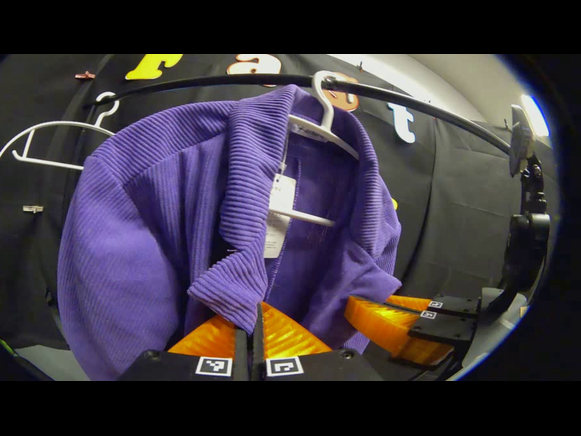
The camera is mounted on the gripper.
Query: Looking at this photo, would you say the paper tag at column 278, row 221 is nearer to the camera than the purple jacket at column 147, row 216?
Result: Nope.
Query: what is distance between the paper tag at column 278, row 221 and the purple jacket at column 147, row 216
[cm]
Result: 11.4 cm.
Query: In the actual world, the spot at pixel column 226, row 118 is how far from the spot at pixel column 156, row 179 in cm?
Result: 7.3 cm.
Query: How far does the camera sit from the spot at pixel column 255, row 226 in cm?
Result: 12.2 cm.
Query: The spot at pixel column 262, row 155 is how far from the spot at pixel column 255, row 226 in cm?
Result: 5.2 cm.
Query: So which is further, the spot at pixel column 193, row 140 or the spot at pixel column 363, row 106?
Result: The spot at pixel column 363, row 106.
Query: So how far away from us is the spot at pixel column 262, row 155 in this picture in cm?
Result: 12.6 cm.
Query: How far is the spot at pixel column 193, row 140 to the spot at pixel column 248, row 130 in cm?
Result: 4.2 cm.
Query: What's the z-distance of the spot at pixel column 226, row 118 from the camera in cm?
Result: 13.2 cm.
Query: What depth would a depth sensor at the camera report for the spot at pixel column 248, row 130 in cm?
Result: 12.4 cm.
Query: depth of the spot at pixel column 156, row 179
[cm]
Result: 11.3 cm.
